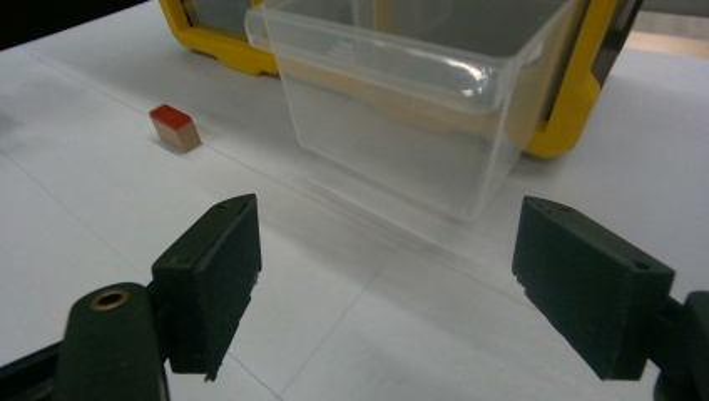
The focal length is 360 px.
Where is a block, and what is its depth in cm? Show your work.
Pixel: (173, 122)
Edge pixels: (164, 104), (187, 151)
Size in pixels = √((187 − 164)² + (151 − 104)²) = 52 px
True size ≈ 4.0 cm
Depth = focal length × true size / size in pixels = 360 × 4.0 / 52 = 27.7 cm
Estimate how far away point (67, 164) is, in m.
0.268
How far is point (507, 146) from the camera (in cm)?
16.4
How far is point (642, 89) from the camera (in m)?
0.282
